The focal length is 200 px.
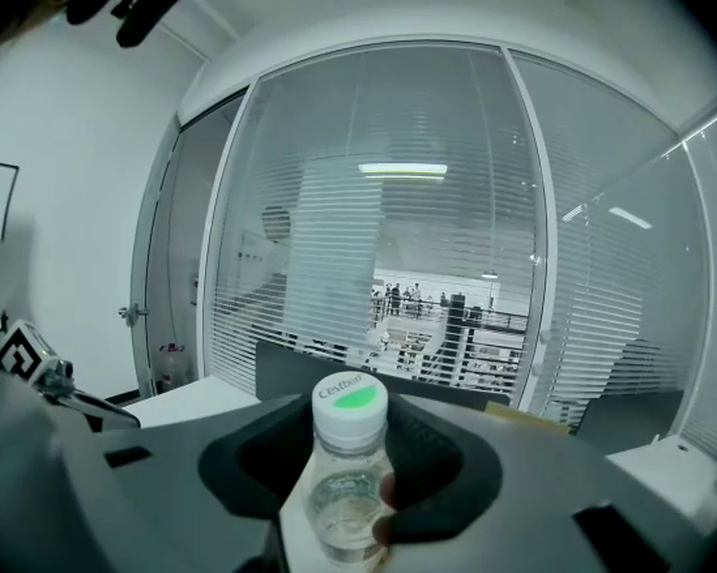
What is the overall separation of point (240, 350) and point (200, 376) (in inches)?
13.22

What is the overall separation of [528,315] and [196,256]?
8.096ft

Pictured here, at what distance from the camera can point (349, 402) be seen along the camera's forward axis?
8.1cm

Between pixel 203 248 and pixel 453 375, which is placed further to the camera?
pixel 203 248

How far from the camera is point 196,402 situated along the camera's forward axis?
1.654ft

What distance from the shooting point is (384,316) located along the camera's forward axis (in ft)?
1.939

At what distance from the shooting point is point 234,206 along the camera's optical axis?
74.9cm

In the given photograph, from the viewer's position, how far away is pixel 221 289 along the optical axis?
0.770 meters

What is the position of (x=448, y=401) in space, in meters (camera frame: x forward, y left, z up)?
(0.450, -0.243, -0.302)

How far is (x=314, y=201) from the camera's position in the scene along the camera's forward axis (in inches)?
25.69

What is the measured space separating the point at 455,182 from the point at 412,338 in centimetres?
48.7

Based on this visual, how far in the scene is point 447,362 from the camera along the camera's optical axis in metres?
0.527

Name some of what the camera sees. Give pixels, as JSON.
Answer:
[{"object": "clear bottle", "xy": [348, 486]}]

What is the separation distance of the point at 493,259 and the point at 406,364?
1.304 feet

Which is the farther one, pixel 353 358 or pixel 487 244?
pixel 353 358

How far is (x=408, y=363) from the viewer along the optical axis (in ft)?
1.852

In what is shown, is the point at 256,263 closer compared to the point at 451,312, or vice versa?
the point at 451,312

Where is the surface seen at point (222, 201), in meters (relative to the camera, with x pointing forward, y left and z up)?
(0.759, 0.621, 0.402)
